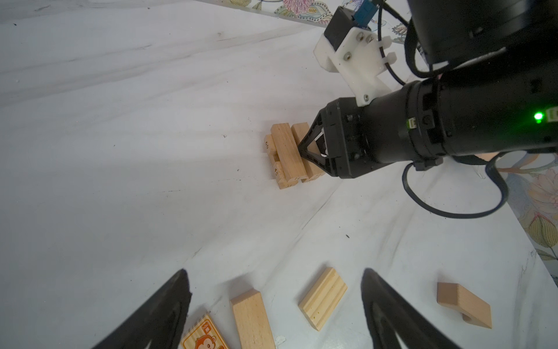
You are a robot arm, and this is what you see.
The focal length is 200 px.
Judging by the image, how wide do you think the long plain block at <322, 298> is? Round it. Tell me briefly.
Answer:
3 centimetres or so.
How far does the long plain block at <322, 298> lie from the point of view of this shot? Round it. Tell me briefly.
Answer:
About 23 centimetres from the camera.
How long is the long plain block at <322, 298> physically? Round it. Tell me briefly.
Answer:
Best guess, 6 centimetres.
